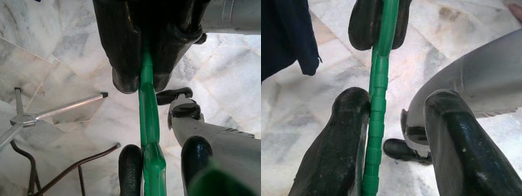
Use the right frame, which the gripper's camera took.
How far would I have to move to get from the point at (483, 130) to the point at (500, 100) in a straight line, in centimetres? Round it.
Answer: About 21 cm, straight-line.
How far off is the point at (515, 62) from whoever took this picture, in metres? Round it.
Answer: 0.22 m from the camera.
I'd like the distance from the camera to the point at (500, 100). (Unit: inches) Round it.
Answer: 10 in.
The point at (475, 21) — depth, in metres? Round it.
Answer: Looks like 1.07 m.
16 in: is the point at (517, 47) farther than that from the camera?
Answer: no
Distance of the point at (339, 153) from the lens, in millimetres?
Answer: 60 mm.
